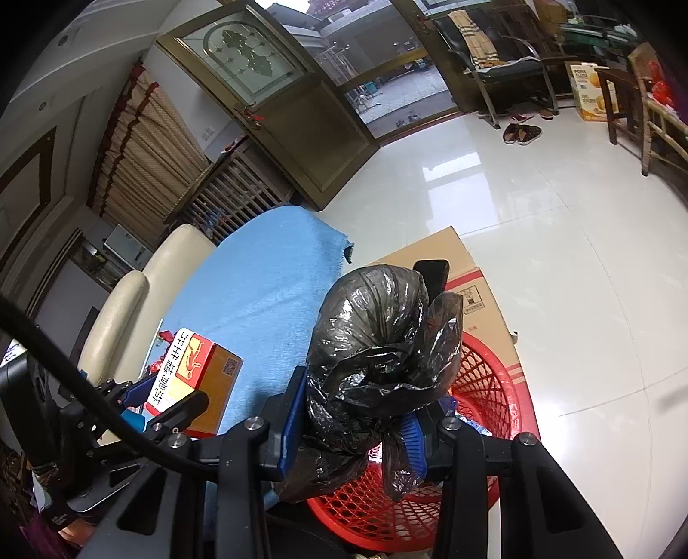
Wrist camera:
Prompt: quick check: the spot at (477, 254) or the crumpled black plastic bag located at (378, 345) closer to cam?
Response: the crumpled black plastic bag located at (378, 345)

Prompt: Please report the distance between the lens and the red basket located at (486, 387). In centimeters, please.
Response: around 24.1cm

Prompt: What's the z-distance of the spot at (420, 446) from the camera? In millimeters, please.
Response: around 73mm

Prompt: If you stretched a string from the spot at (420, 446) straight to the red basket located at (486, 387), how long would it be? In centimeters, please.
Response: around 21.3cm

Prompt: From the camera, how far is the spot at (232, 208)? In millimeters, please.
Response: around 2248mm

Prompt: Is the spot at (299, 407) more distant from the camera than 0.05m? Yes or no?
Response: yes

